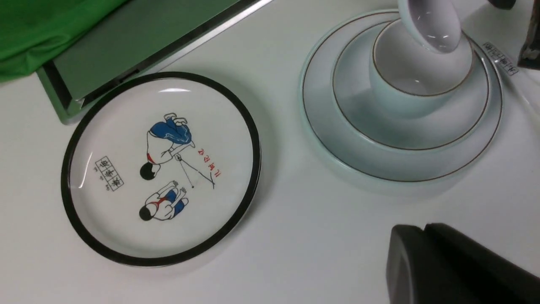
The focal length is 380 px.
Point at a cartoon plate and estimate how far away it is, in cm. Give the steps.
Location: (160, 168)
Opposite edges: (61, 183), (258, 156)
Size in pixels = √((258 − 61)² + (183 − 156)²) = 199 px
Physical size ≈ 18.7 cm
Depth = focal length × physical size ÷ size in pixels = 380 × 18.7 ÷ 199 = 35.7 cm
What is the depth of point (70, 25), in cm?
43.0
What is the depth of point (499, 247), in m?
0.320
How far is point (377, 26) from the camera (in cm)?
34.8
